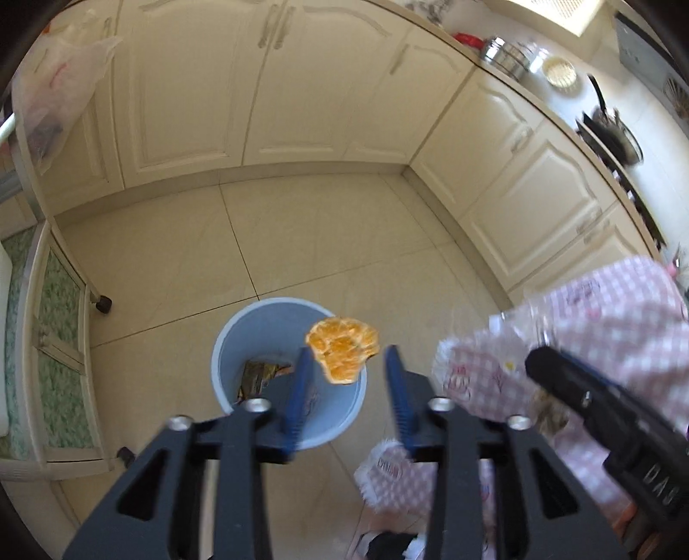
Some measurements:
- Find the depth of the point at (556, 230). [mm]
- It's 771 mm away.
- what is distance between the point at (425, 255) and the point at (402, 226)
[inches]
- Somewhere around 6.2 in.
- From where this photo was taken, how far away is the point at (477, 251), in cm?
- The depth is 111.9 cm.
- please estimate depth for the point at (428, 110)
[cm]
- 95.3 cm from the camera.
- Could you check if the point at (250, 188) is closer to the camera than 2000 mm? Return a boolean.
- true
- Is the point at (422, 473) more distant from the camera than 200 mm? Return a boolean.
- true
